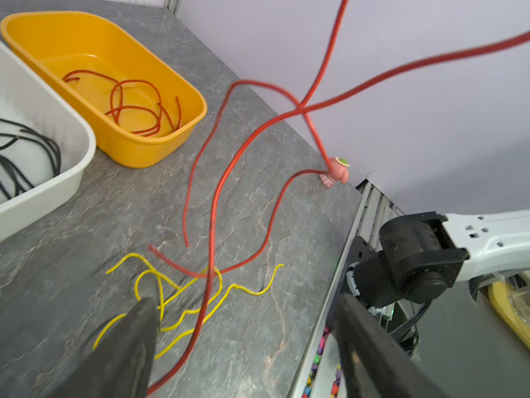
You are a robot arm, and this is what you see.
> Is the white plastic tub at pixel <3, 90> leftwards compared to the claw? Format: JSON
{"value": true}
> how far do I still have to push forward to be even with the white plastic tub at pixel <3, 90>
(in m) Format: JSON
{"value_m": 0.242}
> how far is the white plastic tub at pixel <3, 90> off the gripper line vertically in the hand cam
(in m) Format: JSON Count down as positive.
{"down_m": -0.029}
